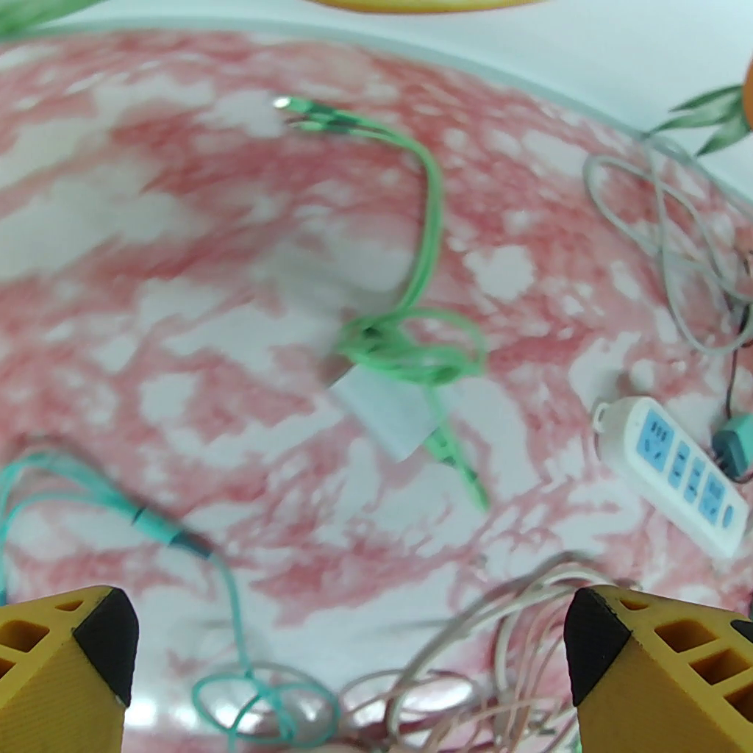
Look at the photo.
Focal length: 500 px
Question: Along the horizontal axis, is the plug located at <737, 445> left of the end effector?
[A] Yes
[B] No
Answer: B

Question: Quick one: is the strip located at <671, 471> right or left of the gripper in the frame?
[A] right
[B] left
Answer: A

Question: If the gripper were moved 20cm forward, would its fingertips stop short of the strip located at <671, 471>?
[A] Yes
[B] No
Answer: B

